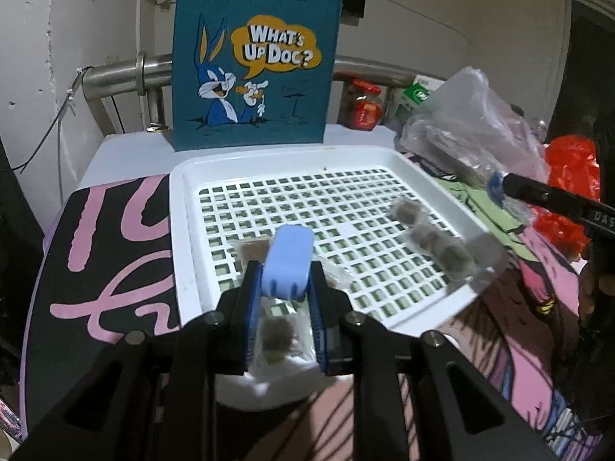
the blue bag near (256, 34) depth value (centimeters) = 33.4
gripper opening for the blue clip near (288, 257) (centimeters) = 2.0
depth at the blue clip near (288, 257) (centimeters) = 11.6
